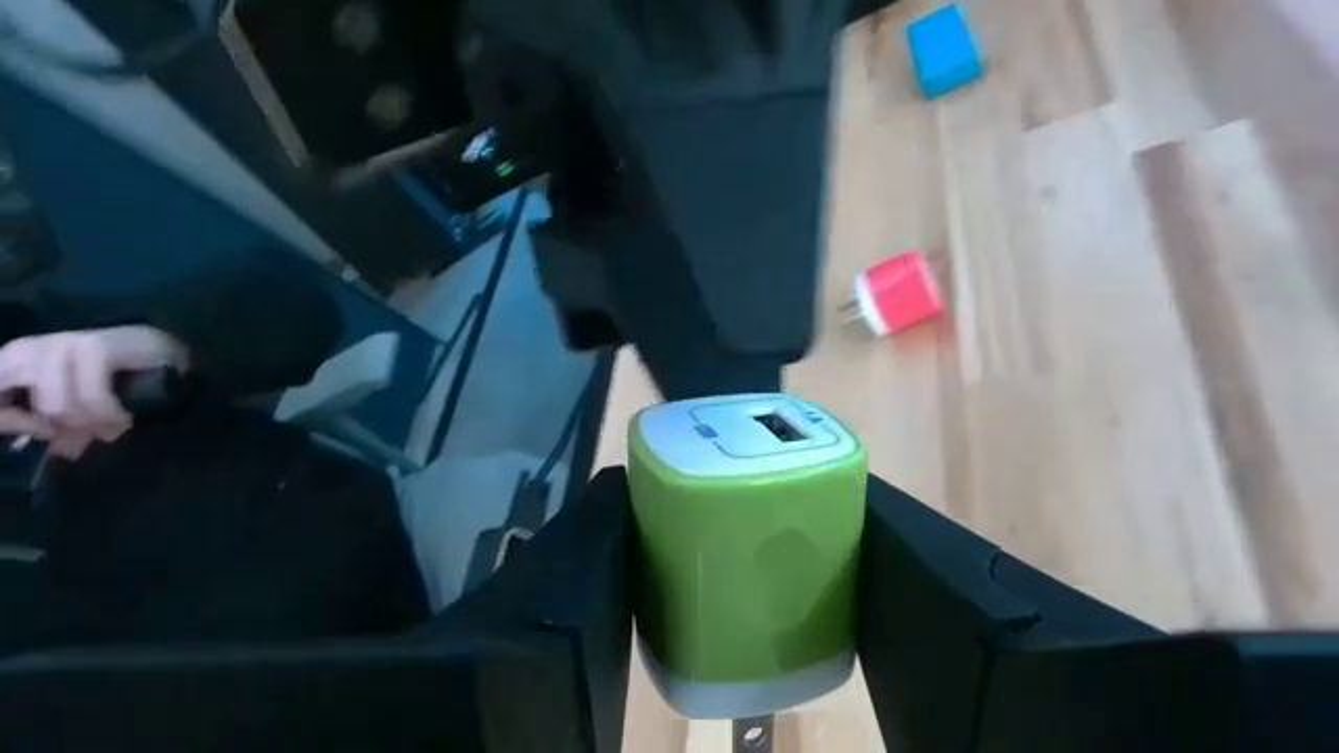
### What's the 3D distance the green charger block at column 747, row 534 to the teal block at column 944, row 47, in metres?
My estimate is 0.440 m.

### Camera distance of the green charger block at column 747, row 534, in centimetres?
It's roughly 8.1 cm from the lens.

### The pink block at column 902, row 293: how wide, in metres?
The pink block at column 902, row 293: about 0.040 m.

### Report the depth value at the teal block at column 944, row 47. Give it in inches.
16.7 in from the camera.

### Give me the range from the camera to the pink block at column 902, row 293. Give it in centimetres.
Depth: 33.5 cm.

